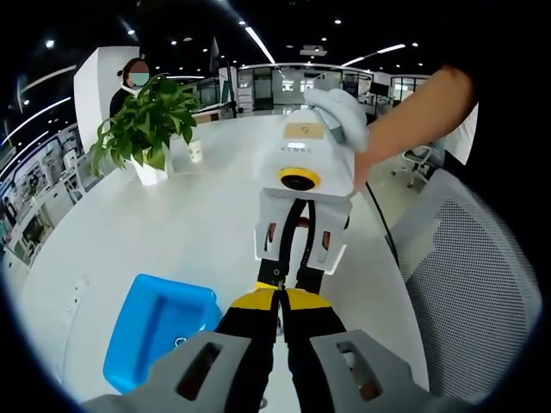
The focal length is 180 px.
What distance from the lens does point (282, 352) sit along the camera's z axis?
15.3cm

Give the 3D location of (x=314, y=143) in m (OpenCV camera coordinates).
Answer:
(0.021, -0.037, 0.100)

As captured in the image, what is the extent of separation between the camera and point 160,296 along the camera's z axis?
0.634 feet

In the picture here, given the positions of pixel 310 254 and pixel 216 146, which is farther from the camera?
pixel 216 146

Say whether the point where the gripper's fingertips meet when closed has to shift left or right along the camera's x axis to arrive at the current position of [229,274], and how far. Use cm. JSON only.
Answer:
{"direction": "left", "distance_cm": 7.5}

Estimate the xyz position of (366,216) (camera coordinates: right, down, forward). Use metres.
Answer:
(0.173, 0.018, 0.332)

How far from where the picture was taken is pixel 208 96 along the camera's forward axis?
4731 millimetres

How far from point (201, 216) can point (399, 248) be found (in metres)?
0.388

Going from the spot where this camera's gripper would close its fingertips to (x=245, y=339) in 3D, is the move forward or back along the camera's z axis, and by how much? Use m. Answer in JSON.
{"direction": "back", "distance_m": 0.062}

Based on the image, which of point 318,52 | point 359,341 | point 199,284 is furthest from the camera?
point 318,52

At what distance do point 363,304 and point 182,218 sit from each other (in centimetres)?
36.9

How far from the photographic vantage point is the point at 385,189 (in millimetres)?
1863

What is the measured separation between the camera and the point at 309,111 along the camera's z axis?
0.114m

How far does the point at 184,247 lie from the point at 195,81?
6.233 meters

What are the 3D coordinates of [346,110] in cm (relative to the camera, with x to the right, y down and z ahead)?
(4.4, -6.3, 10.0)

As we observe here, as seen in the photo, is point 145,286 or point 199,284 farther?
point 199,284

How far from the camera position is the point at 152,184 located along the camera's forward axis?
49.9 cm

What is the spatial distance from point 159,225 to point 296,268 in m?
0.300

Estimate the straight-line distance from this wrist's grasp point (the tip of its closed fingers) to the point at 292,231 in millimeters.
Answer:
65

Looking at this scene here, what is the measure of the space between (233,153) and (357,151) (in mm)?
604

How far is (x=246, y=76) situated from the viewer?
4.705m

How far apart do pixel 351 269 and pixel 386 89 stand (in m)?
5.423

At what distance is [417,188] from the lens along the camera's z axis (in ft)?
6.128

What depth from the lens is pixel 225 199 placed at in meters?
0.404

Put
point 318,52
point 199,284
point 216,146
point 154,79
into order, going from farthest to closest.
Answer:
1. point 318,52
2. point 216,146
3. point 154,79
4. point 199,284

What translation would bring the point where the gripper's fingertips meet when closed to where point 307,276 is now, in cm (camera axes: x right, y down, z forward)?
(2.1, 0.0, 2.8)

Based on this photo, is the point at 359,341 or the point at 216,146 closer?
the point at 359,341
